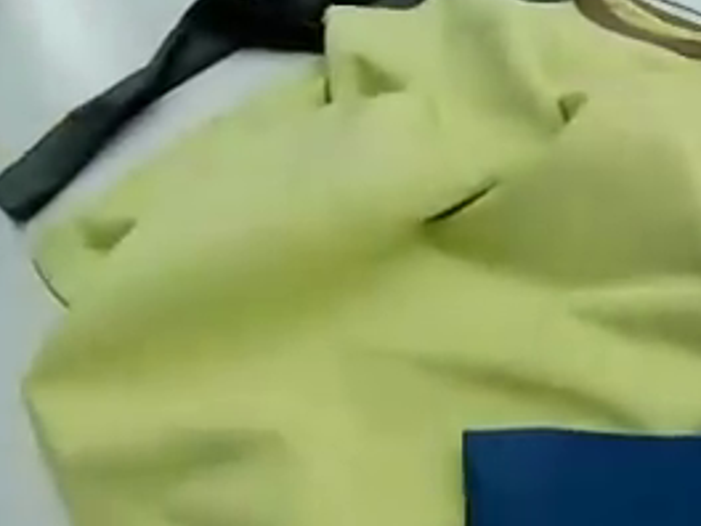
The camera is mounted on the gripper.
what's the gap in depth from the point at (683, 405) to the point at (524, 208)
A rough figure will do.
0.04 metres

what's the gap in depth from the point at (606, 139) to the point at (126, 128)
A rough figure will do.
0.15 metres

what's the gap in depth from the point at (580, 277) to the point at (155, 168)
A rough figure will do.
0.10 metres

please estimate depth for the point at (596, 506)
A rough figure will do.
0.10 metres

Please give distance of the point at (524, 208) from the point at (606, 139). A rough figure will do.
0.03 metres

